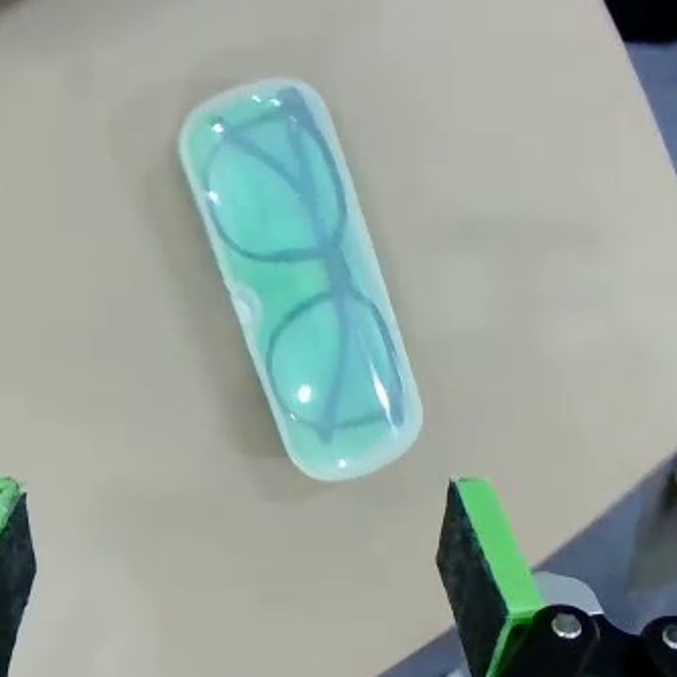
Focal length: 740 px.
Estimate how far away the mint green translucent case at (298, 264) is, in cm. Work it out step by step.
Actual span ≈ 16.1 cm
Endpoints: (238, 87), (369, 470)
Span in pixels = sqrt((369 - 238)^2 + (470 - 87)^2) = 405 px
Distance = focal length * actual span / span in pixels = 740 * 16.1 / 405 = 29.4 cm
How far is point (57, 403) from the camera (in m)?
0.29
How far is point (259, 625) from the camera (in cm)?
32.4
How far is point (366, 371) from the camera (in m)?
0.29
